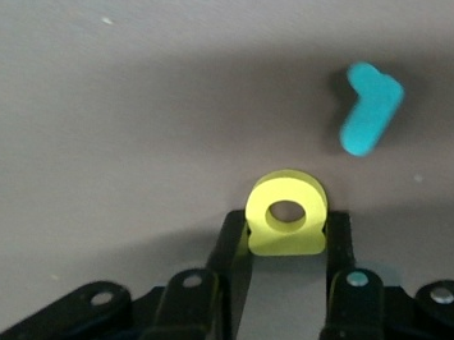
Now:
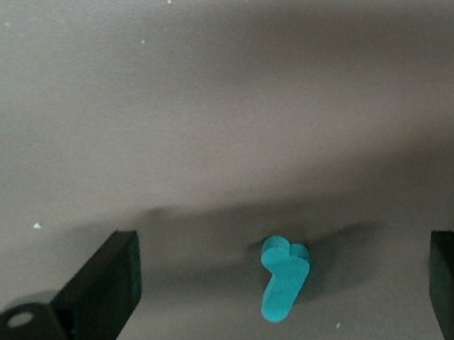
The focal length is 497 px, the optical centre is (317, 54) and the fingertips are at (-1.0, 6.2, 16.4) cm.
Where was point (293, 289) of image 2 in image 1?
[381, 118]
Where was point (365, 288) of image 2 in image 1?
out of view
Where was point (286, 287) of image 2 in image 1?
[374, 114]
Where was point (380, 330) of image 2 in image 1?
out of view
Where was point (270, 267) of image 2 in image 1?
[358, 87]
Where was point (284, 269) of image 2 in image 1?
[374, 91]
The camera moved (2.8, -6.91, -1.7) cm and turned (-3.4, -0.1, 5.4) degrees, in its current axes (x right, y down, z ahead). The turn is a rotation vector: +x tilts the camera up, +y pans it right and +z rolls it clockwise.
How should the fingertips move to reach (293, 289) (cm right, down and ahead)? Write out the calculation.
Same point in image 1: (381, 118)
Lens distortion: small
Corrected for the turn = (381, 118) rotated by (3.4, 0.1, -5.4) degrees = (386, 82)
Disparity in y = 82 - 289 = -207 px
Pixels from centre = 82 - 54 = 28 px
Depth = (focal length * move down - pixels from centre * move ahead) / disparity = (497 * (-6.91) - 28 * (-1.7)) / (-207) = (-3434.27 - (-47.6)) / (-207) = -3386.67 / (-207) = 16.4 cm
Right of the camera = (x - centre x) * depth / focal length = (293 - 317) * 16.4 / 497 = -0.8 cm
Down from the camera = (y - centre y) * depth / focal length = (289 - 54) * 16.4 / 497 = 7.8 cm
From the fingertips = (right, down, depth) - fingertips = (-0.8, 7.8, 16.4) - (-1.0, 6.2, 16.4) = (0.2, 1.6, 0.0) cm
Is that point where the fingertips would close? maybe
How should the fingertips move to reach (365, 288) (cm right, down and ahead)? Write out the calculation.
Same point in image 1: out of view, so can't triangulate
Depth ~ 17.2 cm
Right of the camera = (x - centre x) * depth / focal length = (365 - 317) * 17.2 / 497 = 1.7 cm
Down from the camera = (y - centre y) * depth / focal length = (288 - 54) * 17.2 / 497 = 8.1 cm
From the fingertips = (right, down, depth) - fingertips = (1.7, 8.1, 17.2) - (-1.0, 6.2, 16.4) = (2.7, 1.9, 0.8) cm
Is that point where the fingertips would close? no
